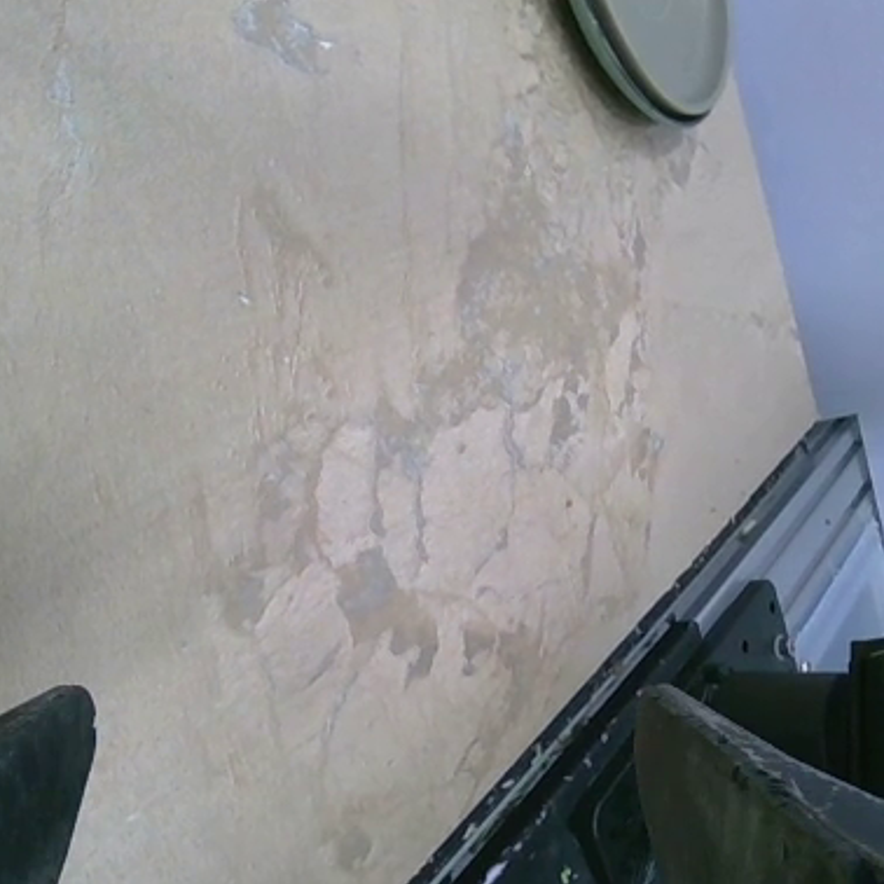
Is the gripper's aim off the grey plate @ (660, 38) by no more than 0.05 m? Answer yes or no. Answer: No.
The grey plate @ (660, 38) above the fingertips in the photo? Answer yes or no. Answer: Yes.
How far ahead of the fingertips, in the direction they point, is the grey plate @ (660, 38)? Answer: 37.8 cm.
